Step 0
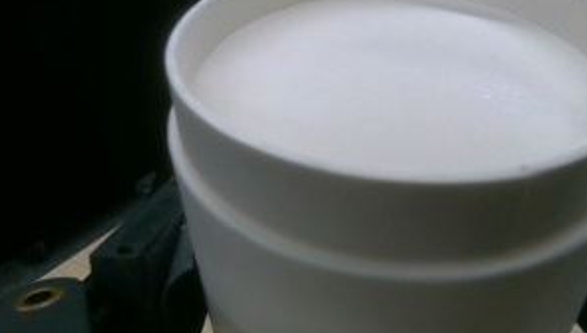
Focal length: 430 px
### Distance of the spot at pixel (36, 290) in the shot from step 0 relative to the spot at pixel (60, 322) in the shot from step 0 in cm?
1.1

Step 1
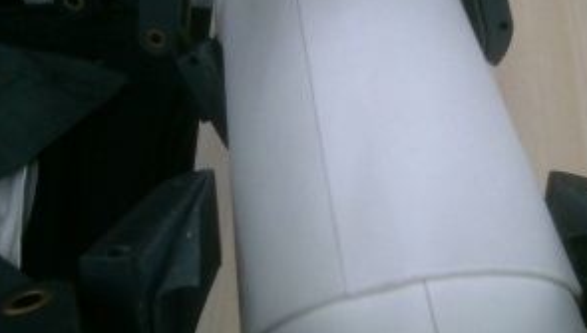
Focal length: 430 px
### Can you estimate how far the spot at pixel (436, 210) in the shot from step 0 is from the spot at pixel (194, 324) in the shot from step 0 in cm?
5.5

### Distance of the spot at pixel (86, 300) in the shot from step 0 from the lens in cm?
6.7

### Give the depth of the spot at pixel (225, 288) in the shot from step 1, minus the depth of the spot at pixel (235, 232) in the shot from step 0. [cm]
13.5

